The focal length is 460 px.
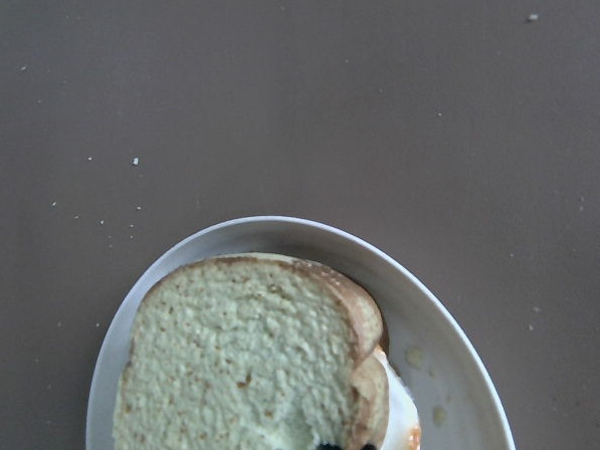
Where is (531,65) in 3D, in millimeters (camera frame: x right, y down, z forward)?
(98, -67, 194)

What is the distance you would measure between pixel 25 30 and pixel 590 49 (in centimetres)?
38.5

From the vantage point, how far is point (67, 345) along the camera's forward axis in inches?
12.03

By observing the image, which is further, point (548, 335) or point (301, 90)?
point (301, 90)

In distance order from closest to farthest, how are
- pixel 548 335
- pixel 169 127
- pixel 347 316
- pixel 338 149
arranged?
pixel 347 316 < pixel 548 335 < pixel 338 149 < pixel 169 127

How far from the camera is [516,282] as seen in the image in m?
0.189

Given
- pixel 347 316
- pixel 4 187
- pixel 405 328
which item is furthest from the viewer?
pixel 4 187

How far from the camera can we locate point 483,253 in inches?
7.72

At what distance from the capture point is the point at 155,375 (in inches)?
6.89

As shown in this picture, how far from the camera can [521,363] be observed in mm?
186

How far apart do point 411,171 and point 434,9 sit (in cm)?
7.7

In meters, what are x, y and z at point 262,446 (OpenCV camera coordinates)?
(-0.012, 0.072, 0.152)

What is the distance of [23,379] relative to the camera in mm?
323

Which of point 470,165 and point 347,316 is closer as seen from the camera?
point 347,316

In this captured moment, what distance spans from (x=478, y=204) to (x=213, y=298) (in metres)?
0.118

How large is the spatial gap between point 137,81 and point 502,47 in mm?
218

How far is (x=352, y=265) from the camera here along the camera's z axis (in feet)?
0.705

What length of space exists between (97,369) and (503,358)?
22.9 centimetres

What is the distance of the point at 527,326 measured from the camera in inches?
7.34

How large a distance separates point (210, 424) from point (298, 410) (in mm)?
34

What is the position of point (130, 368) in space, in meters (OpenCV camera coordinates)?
(-0.065, 0.055, 0.181)

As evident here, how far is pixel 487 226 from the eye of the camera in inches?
7.73

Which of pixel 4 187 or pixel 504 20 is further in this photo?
pixel 4 187
